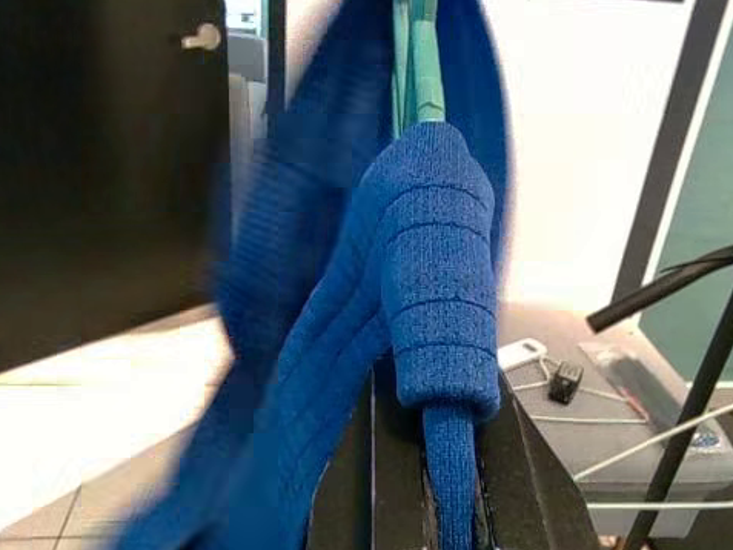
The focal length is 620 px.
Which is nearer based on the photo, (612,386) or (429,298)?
(429,298)

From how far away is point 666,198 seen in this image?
48.51 inches

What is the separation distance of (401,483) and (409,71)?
0.327 ft

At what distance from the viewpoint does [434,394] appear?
7.6 centimetres

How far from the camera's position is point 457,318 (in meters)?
0.080

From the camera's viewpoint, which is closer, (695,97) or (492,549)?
(492,549)

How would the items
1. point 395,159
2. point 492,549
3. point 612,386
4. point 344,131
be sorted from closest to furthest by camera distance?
point 492,549
point 395,159
point 344,131
point 612,386

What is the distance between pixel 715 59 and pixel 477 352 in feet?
4.221

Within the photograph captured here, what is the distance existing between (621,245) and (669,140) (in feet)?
0.732

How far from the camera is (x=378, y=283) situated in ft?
0.354

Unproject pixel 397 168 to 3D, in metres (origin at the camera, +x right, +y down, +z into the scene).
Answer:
(0.005, -0.017, 0.100)

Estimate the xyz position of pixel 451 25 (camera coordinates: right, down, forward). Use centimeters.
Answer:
(2.2, -6.5, 16.1)

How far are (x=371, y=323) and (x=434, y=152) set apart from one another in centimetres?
3.4

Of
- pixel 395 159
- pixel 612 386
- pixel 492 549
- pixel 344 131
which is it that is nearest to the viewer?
pixel 492 549

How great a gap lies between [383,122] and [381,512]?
0.381ft

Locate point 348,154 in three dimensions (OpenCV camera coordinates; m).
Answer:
(-0.005, -0.032, 0.165)

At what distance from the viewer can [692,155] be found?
3.965ft

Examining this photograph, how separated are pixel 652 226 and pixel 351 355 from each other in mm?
1287

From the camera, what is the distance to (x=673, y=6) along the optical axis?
3.586ft

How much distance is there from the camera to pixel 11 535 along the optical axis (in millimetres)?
1145

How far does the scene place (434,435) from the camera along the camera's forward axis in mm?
75

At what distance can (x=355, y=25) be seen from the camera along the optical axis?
0.166 meters

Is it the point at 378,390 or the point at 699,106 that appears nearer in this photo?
the point at 378,390
